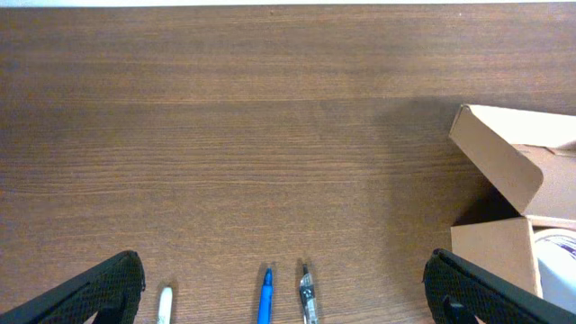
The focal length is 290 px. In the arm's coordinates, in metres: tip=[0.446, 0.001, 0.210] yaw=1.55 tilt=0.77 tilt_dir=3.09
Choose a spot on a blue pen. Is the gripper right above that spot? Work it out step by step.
Blue pen: at (265, 310)
Going straight down, the gripper lands at: (281, 259)
Error right in the image ≈ -0.015 m
Error up in the image ≈ -0.046 m
Image right, in the arm's axes = (cos(yaw), sin(yaw)) = (cos(1.55), sin(1.55)) = (0.021, 1.000)
Image up, in the arm's axes = (-sin(yaw), cos(yaw)) = (-1.000, 0.021)
Move = error right * image right + error up * image up = -0.015 * (0.021, 1.000) + (-0.046) * (-1.000, 0.021) = (0.046, -0.016) m
New position = tip + move = (0.446, 0.001) + (0.046, -0.016) = (0.492, -0.015) m
Distance to move = sqrt(0.046^2 + (-0.016)^2) = 0.049 m
Lined up (within 0.02 m)? 0.049 >= 0.02, so no
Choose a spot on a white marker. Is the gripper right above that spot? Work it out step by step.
White marker: at (165, 309)
Going straight down, the gripper lands at: (281, 259)
Error right in the image ≈ -0.111 m
Error up in the image ≈ -0.047 m
Image right, in the arm's axes = (cos(yaw), sin(yaw)) = (cos(1.55), sin(1.55)) = (0.021, 1.000)
Image up, in the arm's axes = (-sin(yaw), cos(yaw)) = (-1.000, 0.021)
Move = error right * image right + error up * image up = -0.111 * (0.021, 1.000) + (-0.047) * (-1.000, 0.021) = (0.045, -0.112) m
New position = tip + move = (0.446, 0.001) + (0.045, -0.112) = (0.491, -0.111) m
Distance to move = sqrt(0.045^2 + (-0.112)^2) = 0.121 m
Lined up (within 0.02 m)? 0.121 >= 0.02, so no
